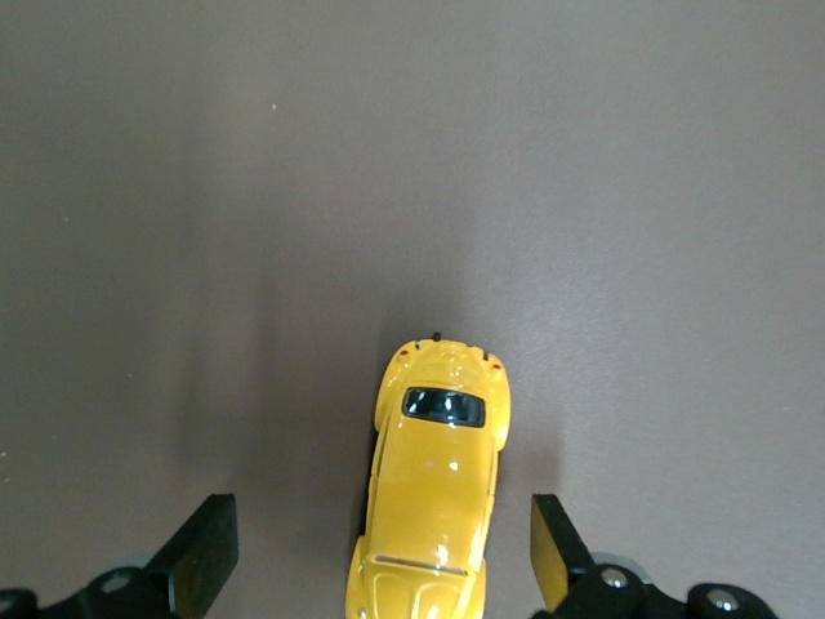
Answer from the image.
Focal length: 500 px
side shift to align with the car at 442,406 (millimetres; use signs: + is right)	19
